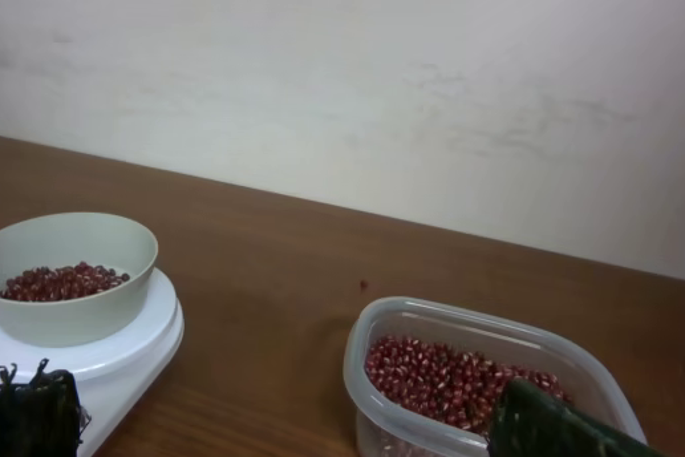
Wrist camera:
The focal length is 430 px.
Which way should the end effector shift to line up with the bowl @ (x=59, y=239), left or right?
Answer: left
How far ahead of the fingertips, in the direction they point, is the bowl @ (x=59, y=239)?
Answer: approximately 23.6 cm
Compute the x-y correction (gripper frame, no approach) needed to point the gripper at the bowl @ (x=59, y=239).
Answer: 18.7 cm to the left, then 7.1 cm down
